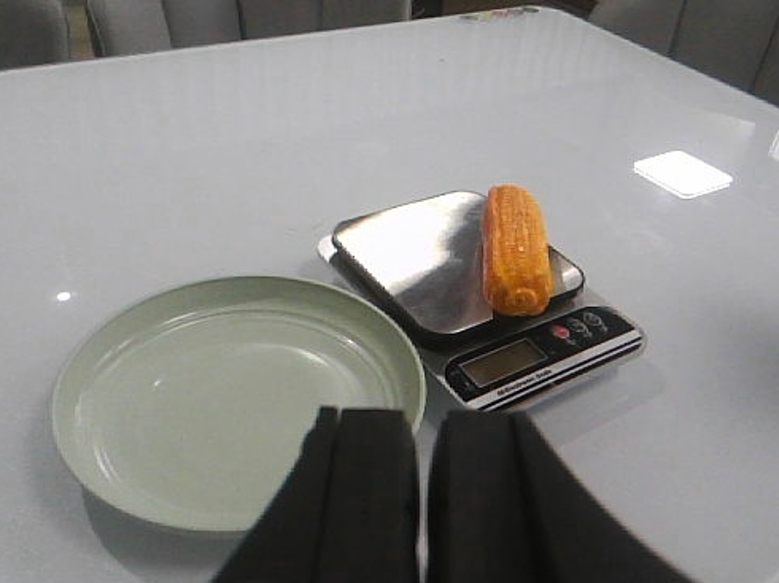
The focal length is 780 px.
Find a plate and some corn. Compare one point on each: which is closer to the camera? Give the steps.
Plate: pixel (189, 401), depth ≈ 44.3 cm
Corn: pixel (514, 239), depth ≈ 48.8 cm
Comparison: 44.3 < 48.8
Closer: plate
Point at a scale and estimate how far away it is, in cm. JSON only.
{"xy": [409, 254], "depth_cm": 53.0}
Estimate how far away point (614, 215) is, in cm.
68.1
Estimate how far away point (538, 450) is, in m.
0.10
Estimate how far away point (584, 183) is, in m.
0.72
